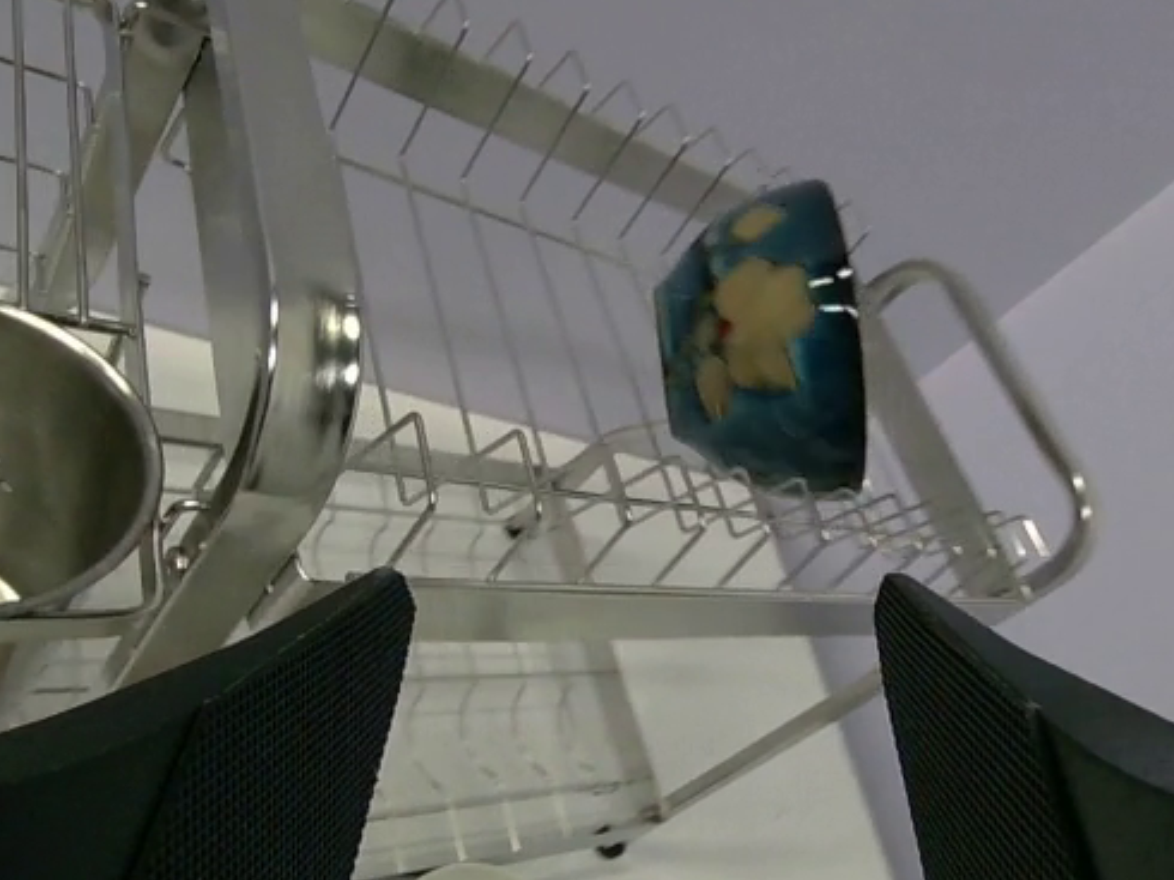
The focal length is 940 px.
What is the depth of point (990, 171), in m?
0.750
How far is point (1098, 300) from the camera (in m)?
0.848
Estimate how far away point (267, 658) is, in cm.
10.3
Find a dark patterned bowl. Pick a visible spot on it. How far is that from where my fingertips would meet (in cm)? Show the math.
Where the fingertips would meet: at (639, 590), depth ≈ 14.9 cm
Dark patterned bowl: at (758, 303), depth ≈ 33.7 cm
Forward = object depth − fingertip depth = 33.7 − 14.9 = 18.8 cm
Right of the fingertips ≈ 3.5 cm
Down from the fingertips ≈ -8.0 cm
Distance = √(forward² + right² + down²) = √(18.8² + 3.5² + (-8.0)²) = 20.7 cm
